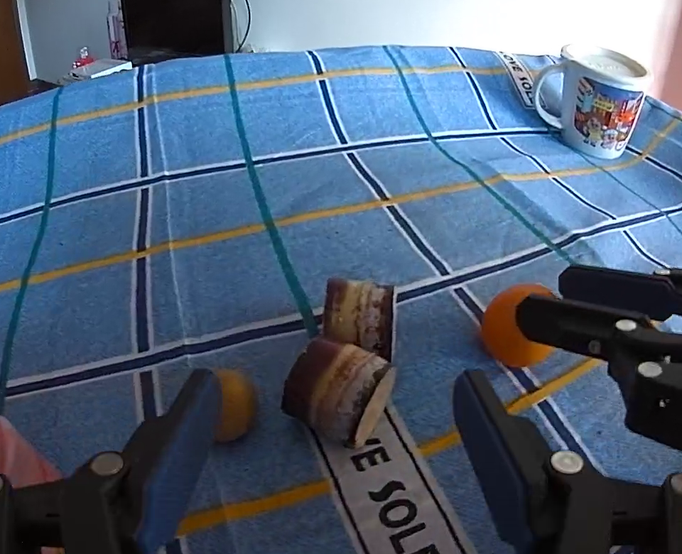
In the real scene, point (643, 319) and point (577, 241) are separated by 15 centimeters, point to point.
In the real scene, point (545, 228) and point (0, 100) are separated by 450 centimeters, point to point.
In the real scene, point (15, 230) and point (252, 364) are separated by 21 centimeters, point to point.
Seen from the camera, point (577, 241) lies further off than point (643, 319) by about 13 centimeters.
Point (545, 228) is at a depth of 26 centimeters.
The camera sees point (15, 230) at a depth of 24 centimeters.
